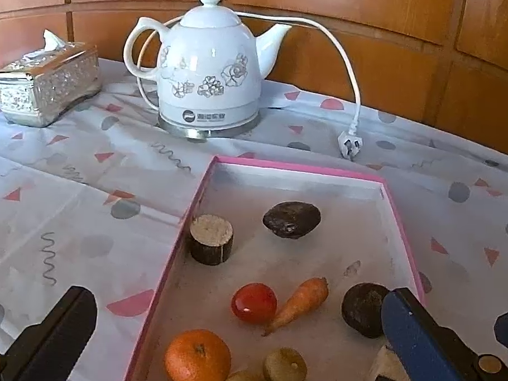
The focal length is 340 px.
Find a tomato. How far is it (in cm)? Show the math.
Position in the image: (254, 302)
Endpoints: (230, 304), (277, 304)
Apparent span = 277 - 230 = 47 px
Actual span ≈ 3.1 cm
Distance = focal length * actual span / apparent span = 340 * 3.1 / 47 = 22.4 cm
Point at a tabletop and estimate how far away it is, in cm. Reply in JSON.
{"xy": [17, 201], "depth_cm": 32.0}
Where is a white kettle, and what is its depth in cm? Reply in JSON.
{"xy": [206, 66], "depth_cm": 39.7}
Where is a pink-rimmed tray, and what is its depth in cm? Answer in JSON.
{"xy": [297, 168], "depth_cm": 34.7}
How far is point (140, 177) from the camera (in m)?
0.37
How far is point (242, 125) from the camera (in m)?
0.47
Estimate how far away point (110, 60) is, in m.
0.65
